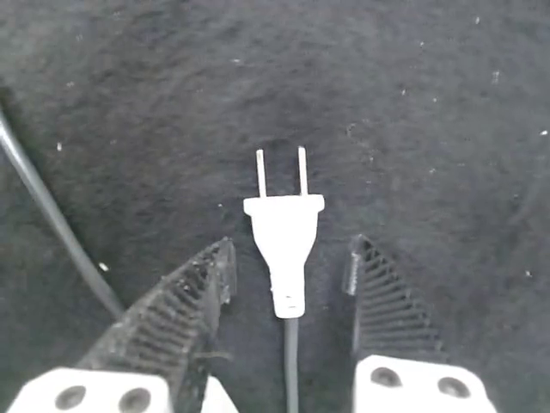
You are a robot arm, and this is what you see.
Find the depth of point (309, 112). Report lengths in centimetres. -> 12.2 centimetres.
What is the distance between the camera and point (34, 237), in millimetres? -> 124 millimetres.
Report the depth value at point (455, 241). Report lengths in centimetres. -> 12.9 centimetres.
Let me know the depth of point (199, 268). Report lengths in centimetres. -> 11.0 centimetres.
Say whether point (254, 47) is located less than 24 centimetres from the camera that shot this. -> Yes.
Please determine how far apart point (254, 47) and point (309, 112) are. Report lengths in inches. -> 1.0 inches.
